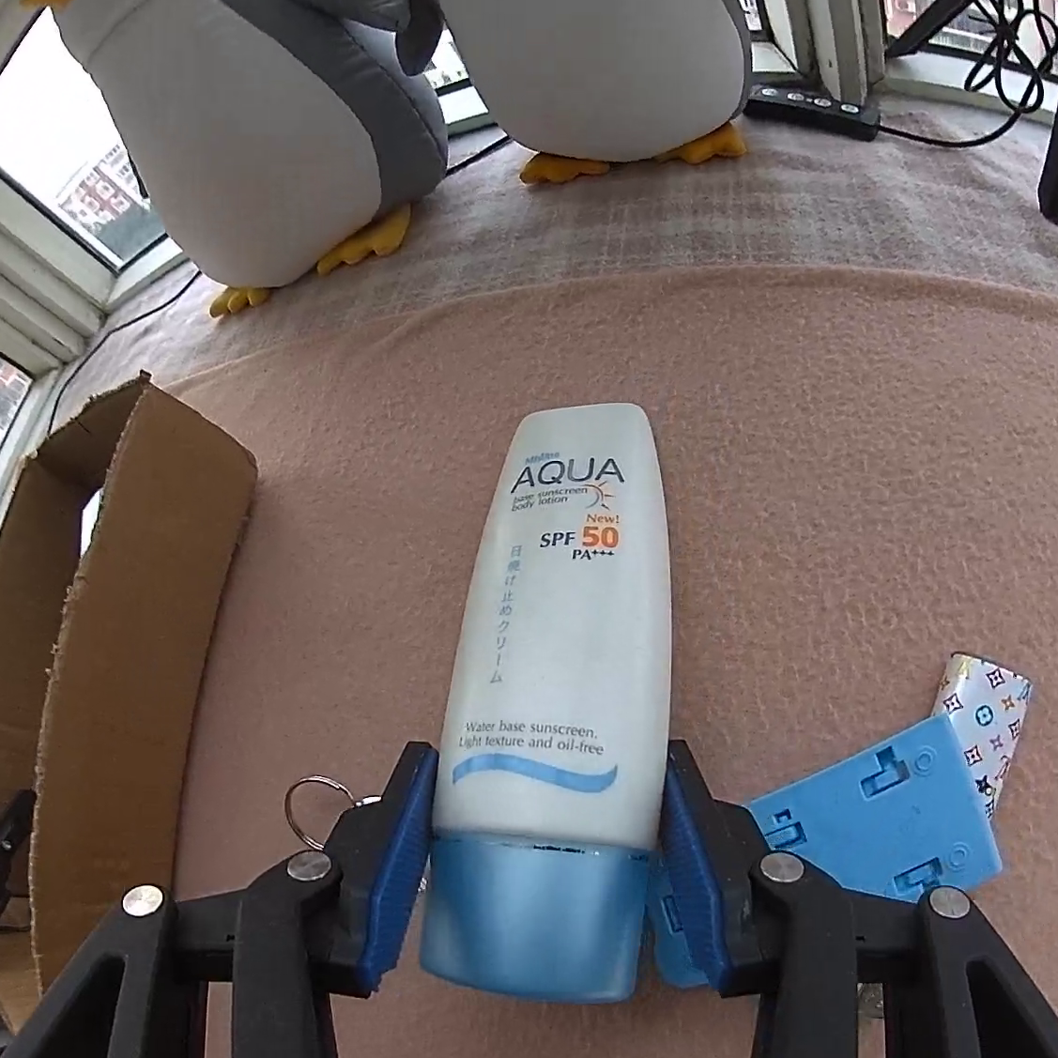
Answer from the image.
### Swinging the camera left or right: which one points it more away from the cardboard box @ <84, 664>?
right

### To fix the centring error on the cardboard box @ <84, 664>, should the camera be rotated right or left?
left

